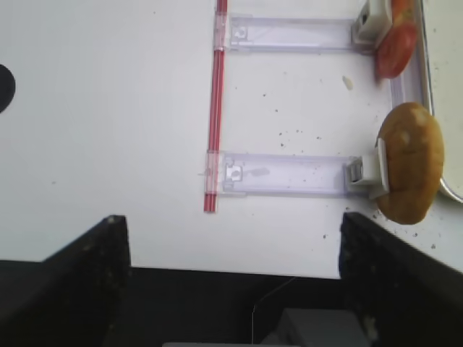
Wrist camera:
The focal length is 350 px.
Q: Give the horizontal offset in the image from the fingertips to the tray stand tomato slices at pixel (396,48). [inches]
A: right: 5.3
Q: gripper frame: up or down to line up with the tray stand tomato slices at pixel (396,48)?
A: up
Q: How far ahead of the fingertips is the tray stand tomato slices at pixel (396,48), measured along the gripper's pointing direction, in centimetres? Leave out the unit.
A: 19.9
